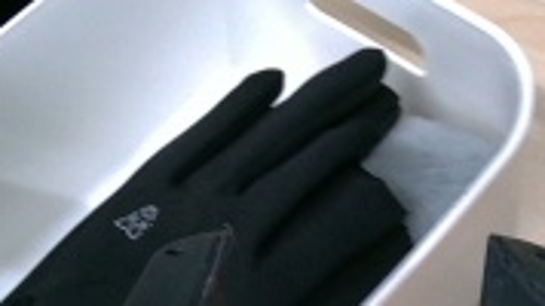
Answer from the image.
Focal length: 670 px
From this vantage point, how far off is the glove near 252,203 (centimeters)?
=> Around 19cm
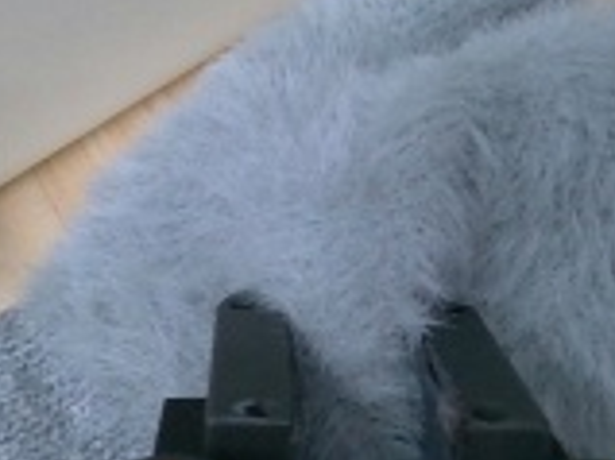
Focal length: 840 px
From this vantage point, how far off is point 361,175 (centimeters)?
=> Around 9cm
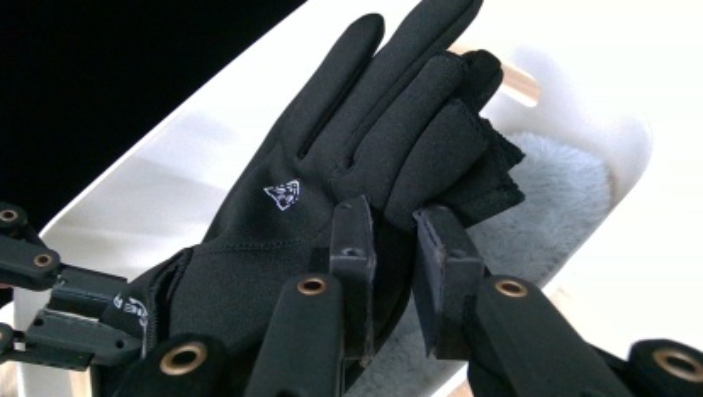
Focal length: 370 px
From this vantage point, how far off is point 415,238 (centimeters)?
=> Around 9cm
